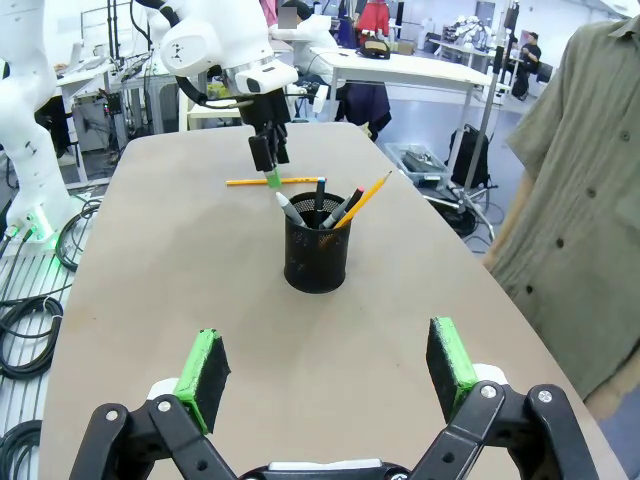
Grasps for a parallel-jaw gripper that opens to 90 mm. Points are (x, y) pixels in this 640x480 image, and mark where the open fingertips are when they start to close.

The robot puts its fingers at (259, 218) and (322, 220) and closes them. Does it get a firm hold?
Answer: Yes

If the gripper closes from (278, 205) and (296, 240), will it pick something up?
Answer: Yes

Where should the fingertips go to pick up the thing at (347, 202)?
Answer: [[322, 208], [376, 199]]

